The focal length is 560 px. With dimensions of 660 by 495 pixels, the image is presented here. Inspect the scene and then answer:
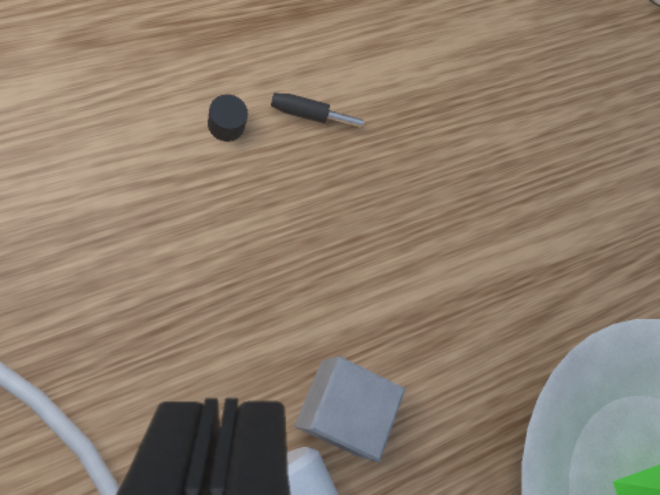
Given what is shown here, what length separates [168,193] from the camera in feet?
0.767

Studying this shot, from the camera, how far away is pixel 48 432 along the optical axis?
0.198 metres

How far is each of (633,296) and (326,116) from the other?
17.6 cm

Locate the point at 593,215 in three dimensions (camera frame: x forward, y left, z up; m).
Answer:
(0.291, -0.134, 0.016)

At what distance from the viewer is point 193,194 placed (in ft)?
0.776

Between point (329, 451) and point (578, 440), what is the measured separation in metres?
0.112

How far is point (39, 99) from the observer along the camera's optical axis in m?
0.229

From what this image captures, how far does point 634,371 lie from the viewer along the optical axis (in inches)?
10.26

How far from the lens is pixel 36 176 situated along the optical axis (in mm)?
221

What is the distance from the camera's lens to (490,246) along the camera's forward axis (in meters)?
0.269

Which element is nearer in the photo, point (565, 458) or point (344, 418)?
point (344, 418)

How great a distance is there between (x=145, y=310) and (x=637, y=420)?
0.735 ft

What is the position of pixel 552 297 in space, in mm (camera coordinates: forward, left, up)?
(271, -106, -24)

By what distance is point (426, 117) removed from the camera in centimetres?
28.0

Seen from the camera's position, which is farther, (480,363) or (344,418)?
(480,363)

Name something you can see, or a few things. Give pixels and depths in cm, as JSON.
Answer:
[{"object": "cap", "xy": [227, 117], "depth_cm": 23.7}, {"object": "cube", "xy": [351, 407], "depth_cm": 20.2}, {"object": "plug", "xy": [311, 109], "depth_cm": 25.3}]

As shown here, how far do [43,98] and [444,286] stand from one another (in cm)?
19.4
